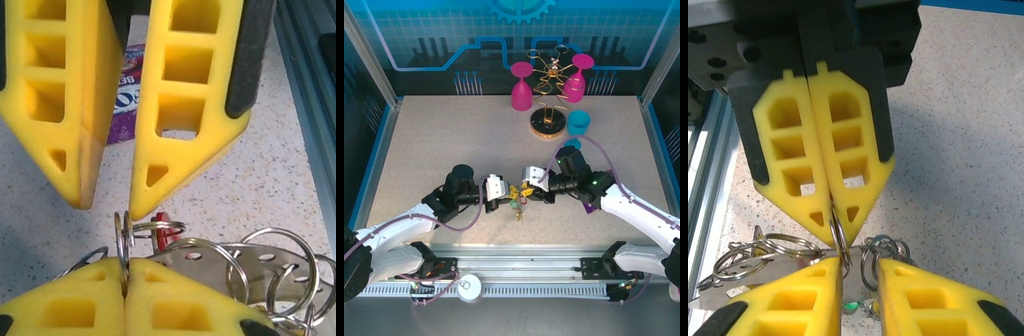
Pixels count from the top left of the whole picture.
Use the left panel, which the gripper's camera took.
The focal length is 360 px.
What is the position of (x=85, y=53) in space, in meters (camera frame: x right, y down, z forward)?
(-0.019, -0.027, 0.081)

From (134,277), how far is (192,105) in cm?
4.1

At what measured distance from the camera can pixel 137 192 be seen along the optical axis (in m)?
0.087

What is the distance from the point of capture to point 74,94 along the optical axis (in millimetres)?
82

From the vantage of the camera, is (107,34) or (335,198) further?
(335,198)

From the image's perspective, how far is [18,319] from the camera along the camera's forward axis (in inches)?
2.45

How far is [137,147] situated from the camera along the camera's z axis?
8.4 centimetres

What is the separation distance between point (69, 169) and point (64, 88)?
20mm

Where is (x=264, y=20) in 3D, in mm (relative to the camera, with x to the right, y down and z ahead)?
(20, -31, 76)

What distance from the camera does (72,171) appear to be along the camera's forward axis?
0.284 feet

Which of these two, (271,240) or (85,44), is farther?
(271,240)

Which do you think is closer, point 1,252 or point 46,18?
point 46,18

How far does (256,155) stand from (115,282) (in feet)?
0.957

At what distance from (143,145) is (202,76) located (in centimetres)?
2.2

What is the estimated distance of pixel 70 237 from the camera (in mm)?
308

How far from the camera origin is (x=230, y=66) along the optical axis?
3.08 inches

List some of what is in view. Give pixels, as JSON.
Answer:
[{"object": "thin keyring", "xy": [123, 241]}]

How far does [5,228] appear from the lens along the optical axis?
32.0 cm
